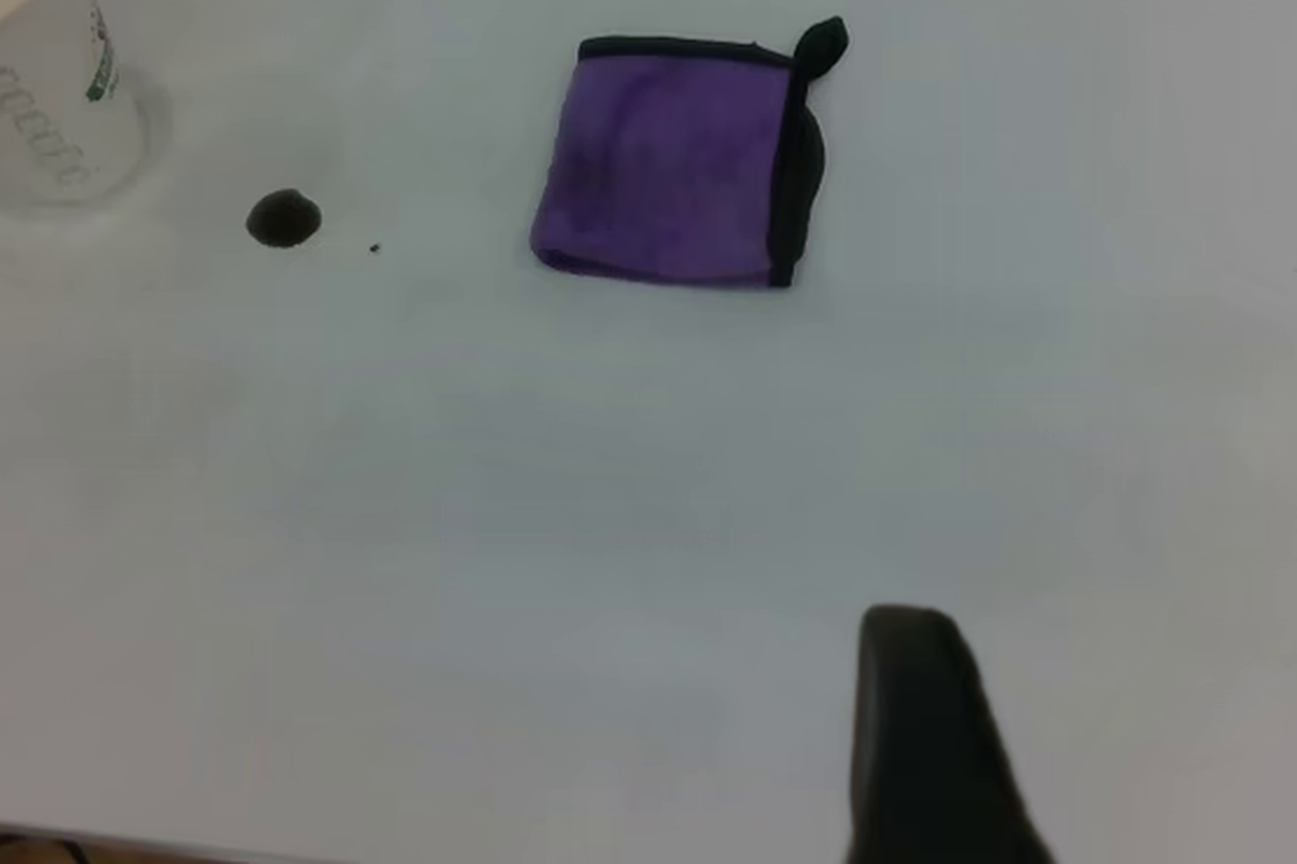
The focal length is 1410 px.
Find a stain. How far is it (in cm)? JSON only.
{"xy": [287, 217], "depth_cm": 60.6}
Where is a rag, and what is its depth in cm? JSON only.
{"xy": [681, 159], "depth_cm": 59.5}
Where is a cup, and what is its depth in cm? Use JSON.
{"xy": [8, 40], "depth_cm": 52.4}
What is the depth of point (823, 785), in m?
0.462
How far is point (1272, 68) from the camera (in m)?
0.607
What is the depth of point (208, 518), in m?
0.533
